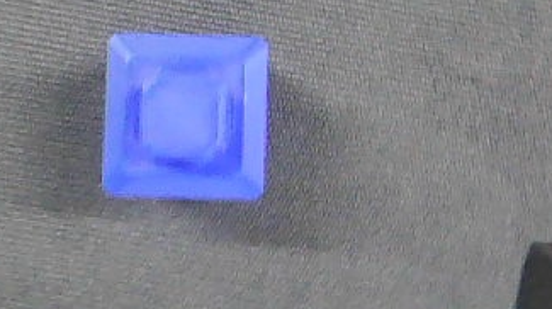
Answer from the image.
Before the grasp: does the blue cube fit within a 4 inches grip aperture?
Yes.
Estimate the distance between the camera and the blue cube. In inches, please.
It's 8.5 inches away.
